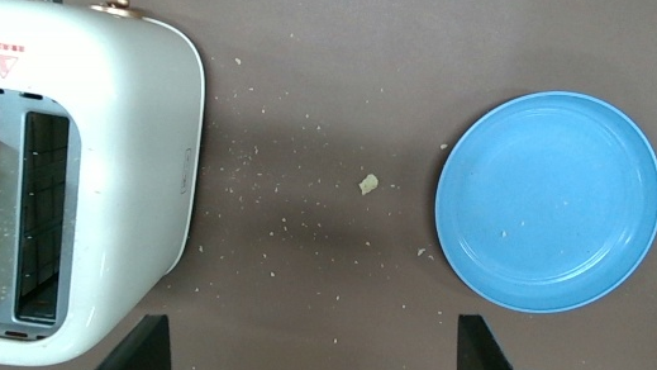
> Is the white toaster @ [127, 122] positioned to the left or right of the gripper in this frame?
Left
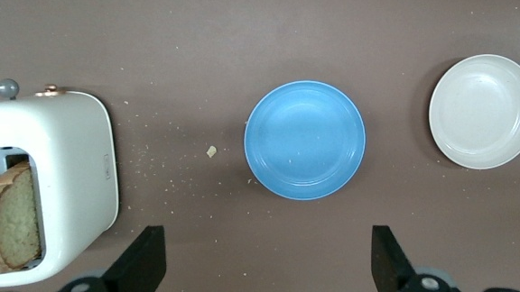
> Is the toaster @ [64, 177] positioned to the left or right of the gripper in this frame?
Left
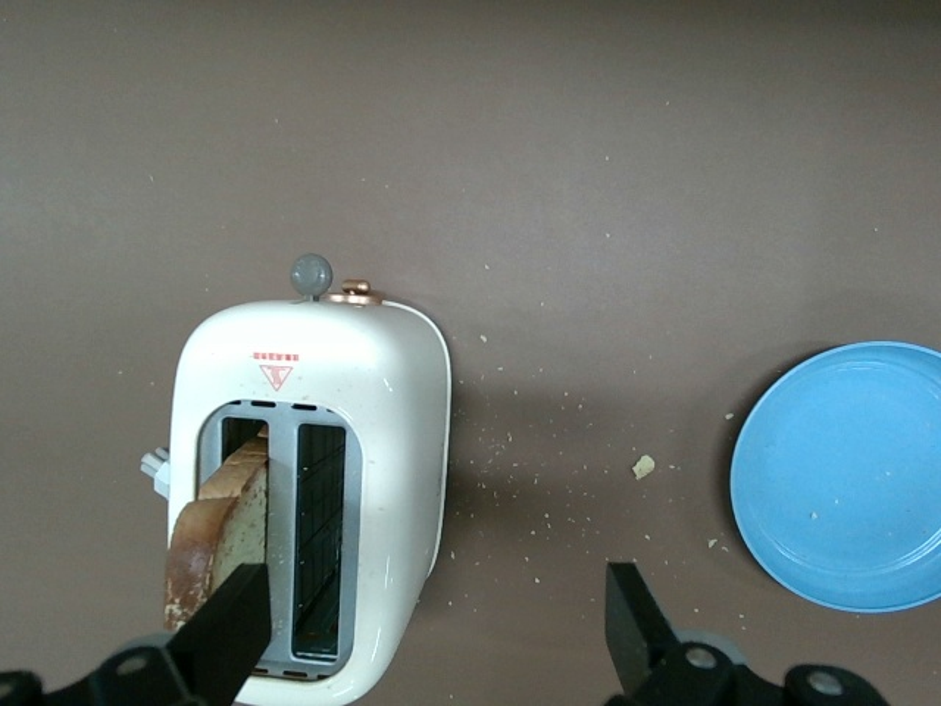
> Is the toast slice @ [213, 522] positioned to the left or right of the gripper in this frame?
Left
